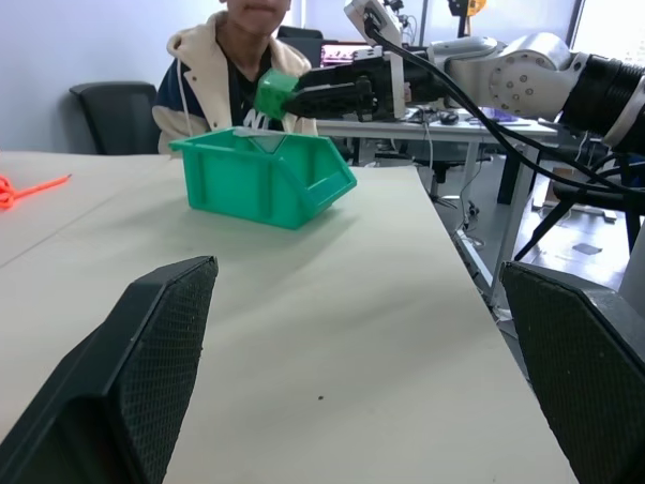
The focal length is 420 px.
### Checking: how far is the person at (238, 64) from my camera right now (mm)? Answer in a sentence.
The z-distance from the camera to the person at (238, 64) is 870 millimeters.

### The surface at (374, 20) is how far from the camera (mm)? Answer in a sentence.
The surface at (374, 20) has a depth from the camera of 333 millimeters.

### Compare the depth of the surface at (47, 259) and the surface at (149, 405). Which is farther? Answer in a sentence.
In terms of distance to the camera, between the surface at (47, 259) and the surface at (149, 405) the larger belongs to the surface at (47, 259).

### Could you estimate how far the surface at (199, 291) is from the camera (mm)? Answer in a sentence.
From the viewpoint of this photo, the surface at (199, 291) is 91 millimeters away.

